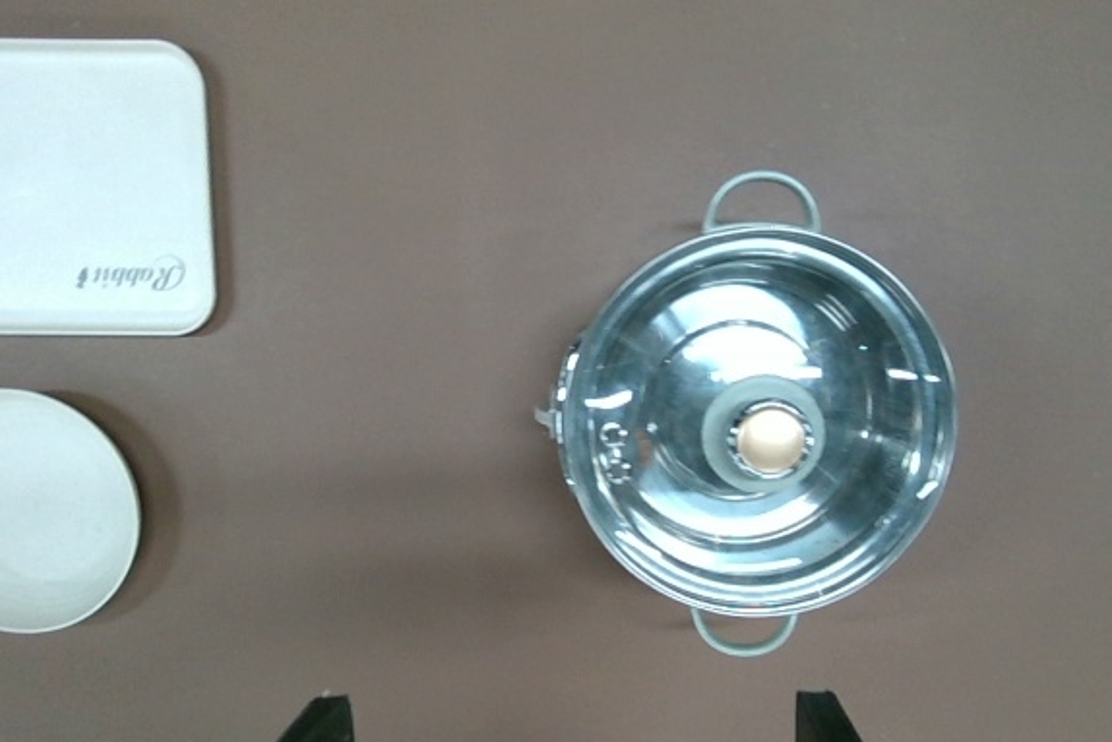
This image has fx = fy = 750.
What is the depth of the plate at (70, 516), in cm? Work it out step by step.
Real span ≈ 17.8 cm
Edge pixels: (70, 407), (70, 624)
Apparent span = 624 − 407 = 217 px
Depth = focal length × real span ÷ apparent span = 750 × 17.8 ÷ 217 = 61.5 cm
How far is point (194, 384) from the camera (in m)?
0.60
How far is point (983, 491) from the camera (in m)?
0.59
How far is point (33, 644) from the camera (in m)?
0.63
